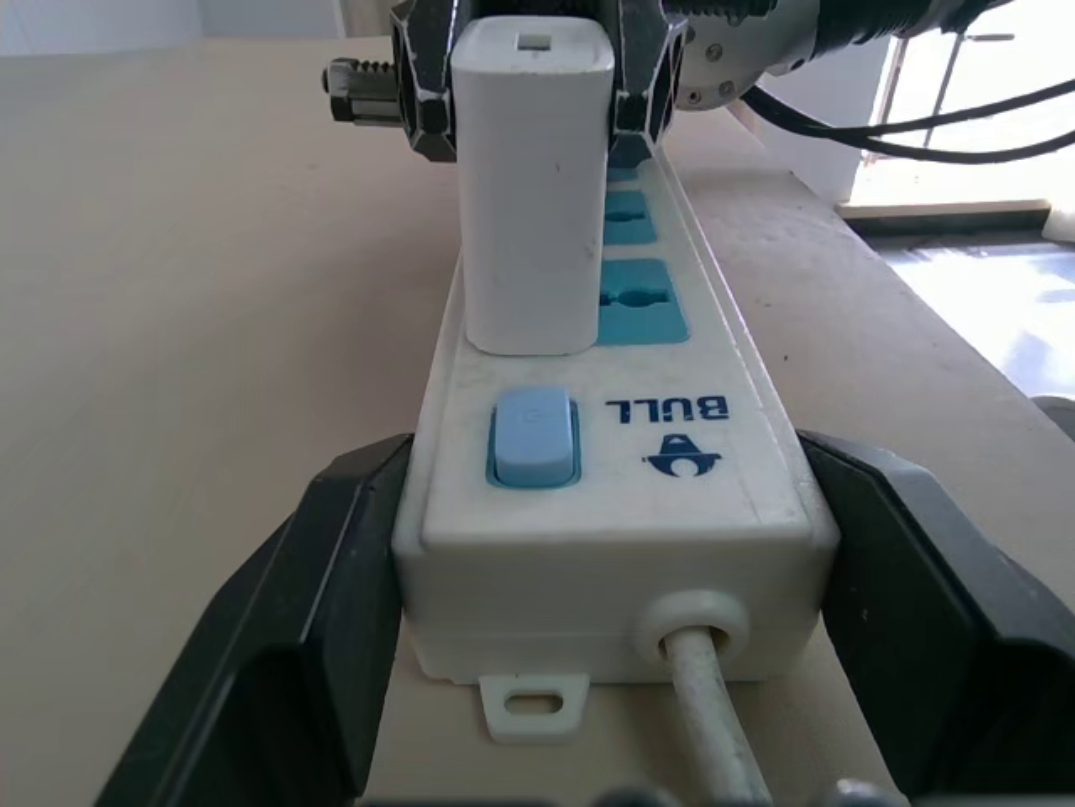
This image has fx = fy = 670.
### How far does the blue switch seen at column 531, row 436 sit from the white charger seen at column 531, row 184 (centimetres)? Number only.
3.6

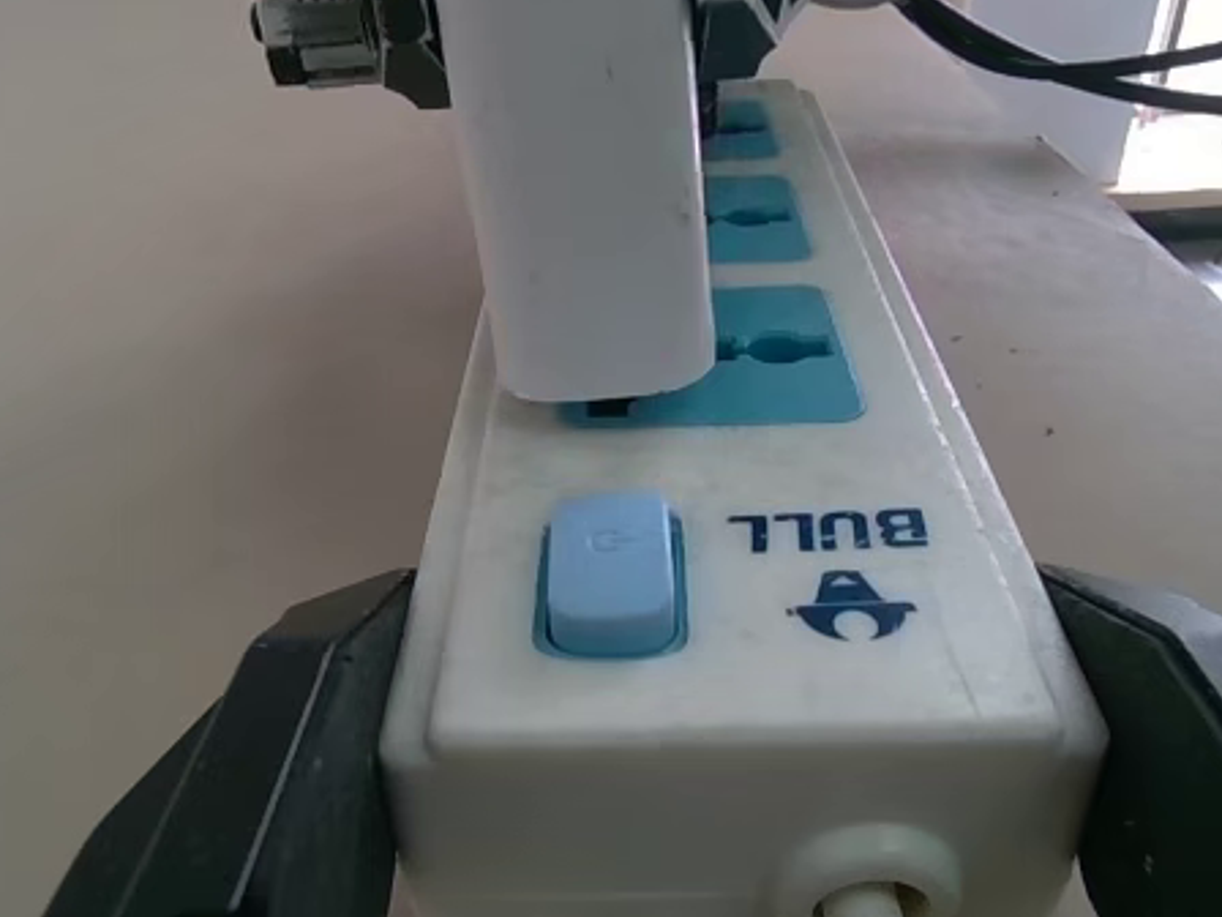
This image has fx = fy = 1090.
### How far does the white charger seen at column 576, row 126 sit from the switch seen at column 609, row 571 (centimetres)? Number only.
3.7

